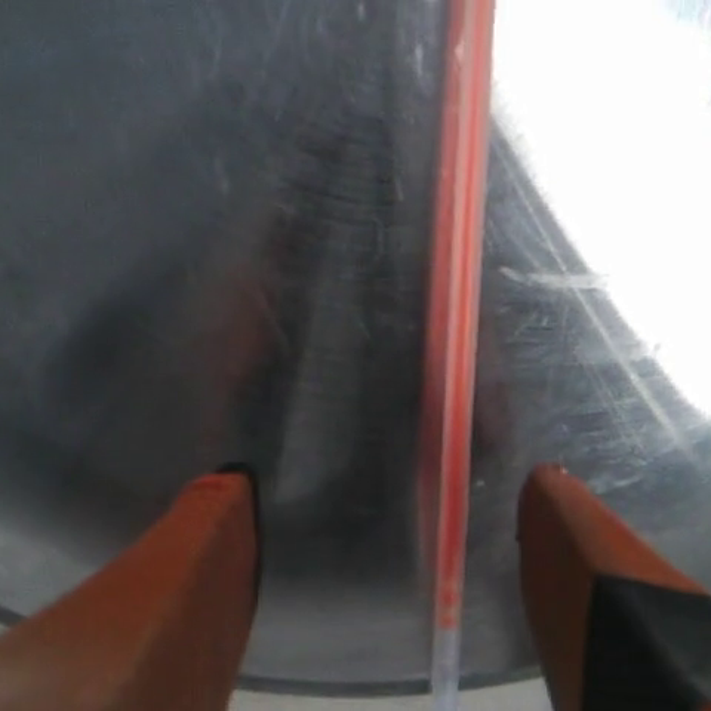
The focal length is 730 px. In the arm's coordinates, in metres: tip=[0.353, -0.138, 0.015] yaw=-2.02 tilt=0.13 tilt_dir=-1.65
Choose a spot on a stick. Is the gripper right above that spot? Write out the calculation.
Stick: at (454, 341)
Going straight down, the gripper lands at: (384, 453)
Offset right in the picture ~ 0.014 m
Offset up in the picture ~ 0.022 m
Picture right, in the arm's axes = (cos(yaw), sin(yaw)) = (cos(-2.02), sin(-2.02)) = (-0.434, -0.901)
Picture up, in the arm's axes = (-sin(yaw), cos(yaw)) = (0.901, -0.434)
Move = offset right * picture right + offset up * picture up = 0.014 * (-0.434, -0.901) + 0.022 * (0.901, -0.434) = (0.014, -0.022) m
Goal = tip + move = (0.353, -0.138) + (0.014, -0.022) = (0.367, -0.160) m
Distance to move = sqrt(0.014**2 + (-0.022)**2) = 0.026 m
Lined up (within 0.02 m)? 0.026 >= 0.02, so no
